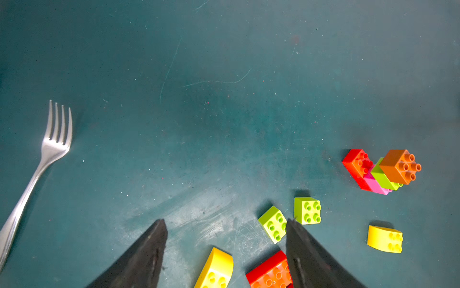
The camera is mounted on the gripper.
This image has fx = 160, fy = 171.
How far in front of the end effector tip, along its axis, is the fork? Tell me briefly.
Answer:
Something like 9.7 centimeters.
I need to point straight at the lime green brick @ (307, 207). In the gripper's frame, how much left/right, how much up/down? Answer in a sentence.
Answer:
It's 11.9 centimeters right and 10.5 centimeters down.
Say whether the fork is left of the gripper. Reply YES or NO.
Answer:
YES.
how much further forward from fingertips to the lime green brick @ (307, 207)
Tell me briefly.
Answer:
11.0 centimeters ahead.
